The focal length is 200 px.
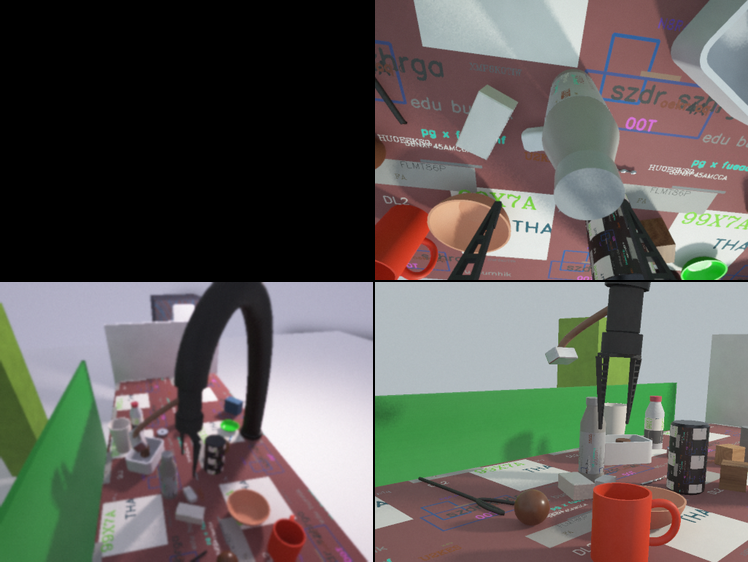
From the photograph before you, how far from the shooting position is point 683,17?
18.5 centimetres

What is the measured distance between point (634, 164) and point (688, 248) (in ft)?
0.741

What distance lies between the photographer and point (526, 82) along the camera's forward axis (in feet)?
0.706

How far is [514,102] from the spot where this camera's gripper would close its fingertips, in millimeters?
121

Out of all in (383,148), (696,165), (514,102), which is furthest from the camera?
(696,165)

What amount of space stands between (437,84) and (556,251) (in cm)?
32.4

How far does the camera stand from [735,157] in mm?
261

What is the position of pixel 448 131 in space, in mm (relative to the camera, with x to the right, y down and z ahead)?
(-137, -10, 244)

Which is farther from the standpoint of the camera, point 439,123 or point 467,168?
point 467,168

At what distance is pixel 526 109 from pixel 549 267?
1.070 ft

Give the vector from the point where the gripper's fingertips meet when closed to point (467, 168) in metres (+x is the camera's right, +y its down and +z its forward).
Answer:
(-0.127, -0.008, 0.121)

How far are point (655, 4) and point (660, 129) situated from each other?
13.1 cm

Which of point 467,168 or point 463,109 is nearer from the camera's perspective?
point 463,109

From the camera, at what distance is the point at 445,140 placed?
251mm

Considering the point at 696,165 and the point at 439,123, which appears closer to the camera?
the point at 439,123

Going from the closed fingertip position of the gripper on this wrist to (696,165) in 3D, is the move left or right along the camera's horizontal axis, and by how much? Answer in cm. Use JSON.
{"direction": "right", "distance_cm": 18.0}

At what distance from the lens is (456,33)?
7.58 inches

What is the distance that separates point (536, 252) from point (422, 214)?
0.200 meters

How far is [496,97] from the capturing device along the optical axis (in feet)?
0.670

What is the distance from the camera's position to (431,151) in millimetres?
259

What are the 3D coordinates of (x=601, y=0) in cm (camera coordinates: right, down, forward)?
(3.6, -12.4, 17.9)

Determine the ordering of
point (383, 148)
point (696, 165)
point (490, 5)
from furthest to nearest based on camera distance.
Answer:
point (696, 165) → point (383, 148) → point (490, 5)

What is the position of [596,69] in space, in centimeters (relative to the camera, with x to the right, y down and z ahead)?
(3.7, -7.3, 20.8)

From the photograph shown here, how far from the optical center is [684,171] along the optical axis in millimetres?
273

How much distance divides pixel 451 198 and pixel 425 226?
0.104 m

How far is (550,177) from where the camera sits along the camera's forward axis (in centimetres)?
27.9
